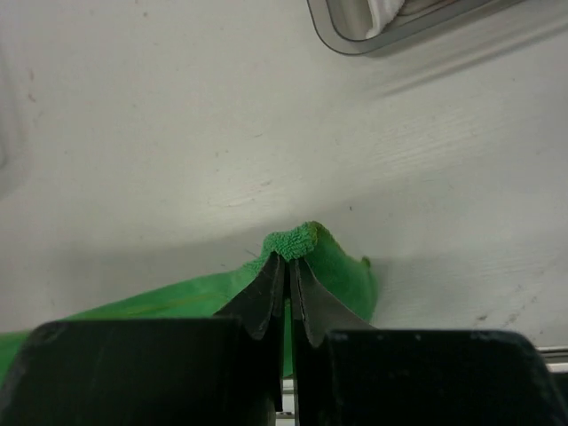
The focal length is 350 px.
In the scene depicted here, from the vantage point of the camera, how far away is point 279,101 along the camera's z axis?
409mm

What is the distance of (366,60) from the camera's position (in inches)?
14.51

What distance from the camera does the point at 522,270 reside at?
1.061ft

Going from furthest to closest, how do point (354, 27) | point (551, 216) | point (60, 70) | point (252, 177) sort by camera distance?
point (60, 70)
point (252, 177)
point (354, 27)
point (551, 216)

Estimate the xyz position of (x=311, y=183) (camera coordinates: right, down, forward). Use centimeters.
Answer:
(2.3, -4.0, 39.8)

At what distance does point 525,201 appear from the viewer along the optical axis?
0.32 m

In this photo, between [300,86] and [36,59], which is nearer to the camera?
[300,86]

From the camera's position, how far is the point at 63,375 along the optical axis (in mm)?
31

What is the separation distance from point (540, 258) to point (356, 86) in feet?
0.81

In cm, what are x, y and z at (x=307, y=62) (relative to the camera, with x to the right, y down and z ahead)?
(1.9, -17.7, 39.4)

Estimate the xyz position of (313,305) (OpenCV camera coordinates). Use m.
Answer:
(0.006, 0.022, 0.088)

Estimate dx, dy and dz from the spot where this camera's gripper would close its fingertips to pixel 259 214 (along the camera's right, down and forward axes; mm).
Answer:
(-37, -23, 275)

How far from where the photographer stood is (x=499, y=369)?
31 mm

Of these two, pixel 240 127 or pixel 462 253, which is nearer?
pixel 462 253

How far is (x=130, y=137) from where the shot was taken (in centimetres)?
49.9

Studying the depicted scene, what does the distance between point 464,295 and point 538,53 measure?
0.23m

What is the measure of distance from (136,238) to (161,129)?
16.0 centimetres

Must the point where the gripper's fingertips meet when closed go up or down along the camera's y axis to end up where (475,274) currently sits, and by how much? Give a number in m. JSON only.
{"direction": "down", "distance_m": 0.037}

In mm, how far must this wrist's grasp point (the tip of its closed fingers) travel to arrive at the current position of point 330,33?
232

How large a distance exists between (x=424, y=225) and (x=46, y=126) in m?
0.60

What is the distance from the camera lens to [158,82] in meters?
0.48

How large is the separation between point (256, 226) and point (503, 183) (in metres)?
0.27

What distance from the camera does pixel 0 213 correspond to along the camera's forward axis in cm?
62.4

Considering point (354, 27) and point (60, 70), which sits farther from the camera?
point (60, 70)

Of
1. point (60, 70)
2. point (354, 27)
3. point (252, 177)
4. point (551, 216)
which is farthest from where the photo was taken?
point (60, 70)

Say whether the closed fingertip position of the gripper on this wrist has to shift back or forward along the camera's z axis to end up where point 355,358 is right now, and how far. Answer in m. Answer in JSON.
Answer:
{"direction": "back", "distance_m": 0.118}

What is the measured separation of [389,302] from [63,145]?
54.4 centimetres
